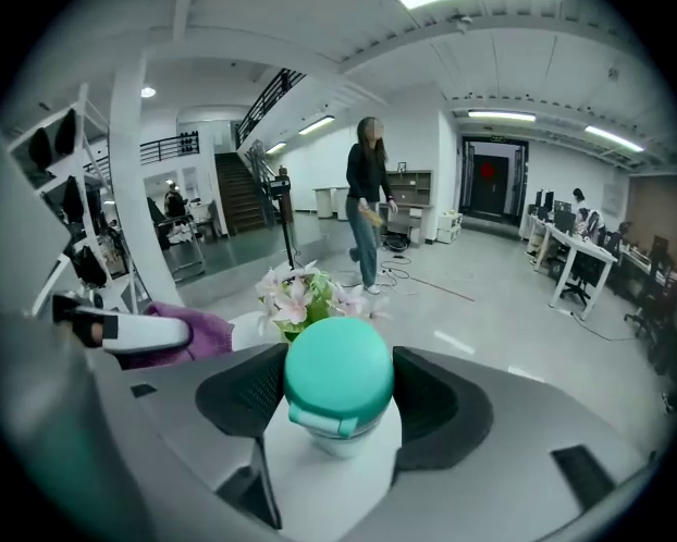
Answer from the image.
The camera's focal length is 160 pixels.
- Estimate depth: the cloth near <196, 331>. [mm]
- Somewhere near 115 mm.
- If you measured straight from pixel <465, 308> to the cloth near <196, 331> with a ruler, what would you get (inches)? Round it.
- ~69 in
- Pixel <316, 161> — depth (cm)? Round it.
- Maybe 404 cm.
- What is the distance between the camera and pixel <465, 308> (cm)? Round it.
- The depth is 127 cm.
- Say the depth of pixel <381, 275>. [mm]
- It's roughly 1887 mm from the lens.
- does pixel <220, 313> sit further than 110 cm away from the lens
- yes
